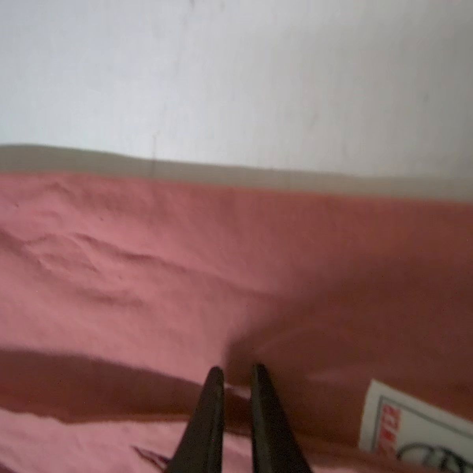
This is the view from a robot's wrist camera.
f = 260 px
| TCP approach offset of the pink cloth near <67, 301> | 0.034 m |
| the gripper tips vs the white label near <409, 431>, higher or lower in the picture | higher |
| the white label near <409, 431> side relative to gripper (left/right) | right |
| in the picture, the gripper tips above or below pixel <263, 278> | below |
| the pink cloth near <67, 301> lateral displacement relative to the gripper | 0.075 m to the left |
